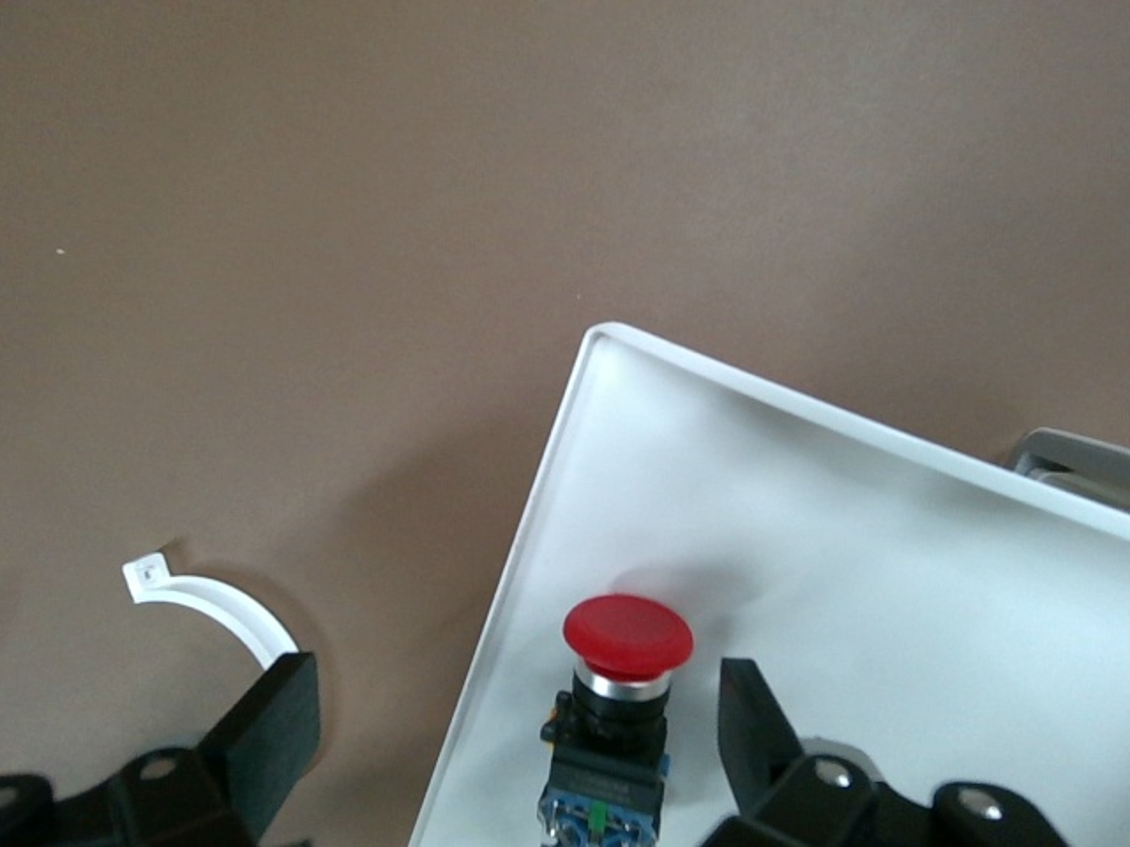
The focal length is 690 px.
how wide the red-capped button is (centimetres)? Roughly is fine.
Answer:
Close to 4 cm.
